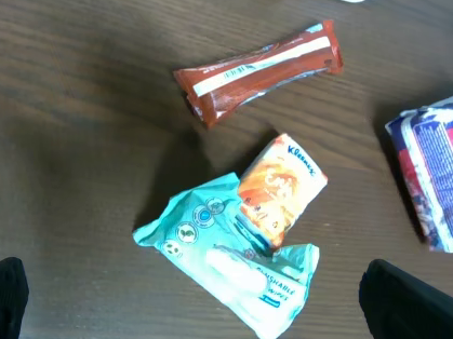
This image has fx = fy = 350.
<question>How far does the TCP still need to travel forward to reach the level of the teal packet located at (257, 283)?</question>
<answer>Approx. 8.6 centimeters.</answer>
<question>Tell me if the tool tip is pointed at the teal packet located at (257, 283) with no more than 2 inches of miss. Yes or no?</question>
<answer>No.</answer>
